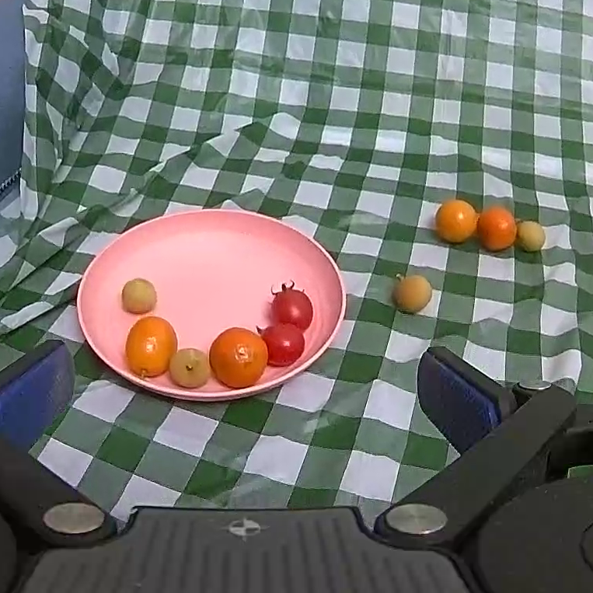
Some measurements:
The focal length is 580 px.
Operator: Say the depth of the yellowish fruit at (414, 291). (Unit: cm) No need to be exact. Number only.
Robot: 43
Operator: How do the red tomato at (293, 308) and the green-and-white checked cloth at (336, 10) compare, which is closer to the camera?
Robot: red tomato
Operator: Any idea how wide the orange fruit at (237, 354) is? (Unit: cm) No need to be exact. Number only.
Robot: 4
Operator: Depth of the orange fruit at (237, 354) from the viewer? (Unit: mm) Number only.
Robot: 363
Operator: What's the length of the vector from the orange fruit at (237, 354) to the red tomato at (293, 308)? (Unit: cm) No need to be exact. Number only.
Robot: 6
